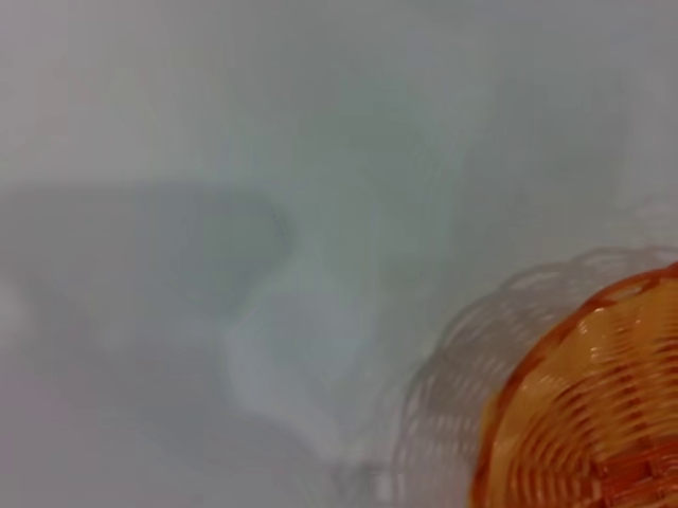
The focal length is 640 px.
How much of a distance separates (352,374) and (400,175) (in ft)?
0.26

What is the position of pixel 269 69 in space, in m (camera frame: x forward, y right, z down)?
(0.249, -0.024, -0.072)

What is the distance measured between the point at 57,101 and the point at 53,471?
5.04 inches

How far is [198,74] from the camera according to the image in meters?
0.24

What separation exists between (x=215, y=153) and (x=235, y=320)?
0.204ft

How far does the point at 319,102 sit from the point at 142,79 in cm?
6.6

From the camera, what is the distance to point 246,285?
9.19 inches

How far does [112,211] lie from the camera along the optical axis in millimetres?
230

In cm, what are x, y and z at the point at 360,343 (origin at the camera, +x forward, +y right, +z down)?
(23.7, 1.1, 3.2)

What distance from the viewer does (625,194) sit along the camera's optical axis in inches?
10.46

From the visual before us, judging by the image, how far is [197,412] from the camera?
224 millimetres

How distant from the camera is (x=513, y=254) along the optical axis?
0.829 feet

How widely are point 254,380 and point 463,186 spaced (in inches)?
4.31

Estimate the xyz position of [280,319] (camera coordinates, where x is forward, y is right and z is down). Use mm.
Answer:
(234, -19, 23)

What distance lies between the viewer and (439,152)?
0.26 m

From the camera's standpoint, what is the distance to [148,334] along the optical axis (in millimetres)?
226

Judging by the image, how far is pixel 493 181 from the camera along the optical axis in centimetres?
25.6

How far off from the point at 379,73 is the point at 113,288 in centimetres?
13.0
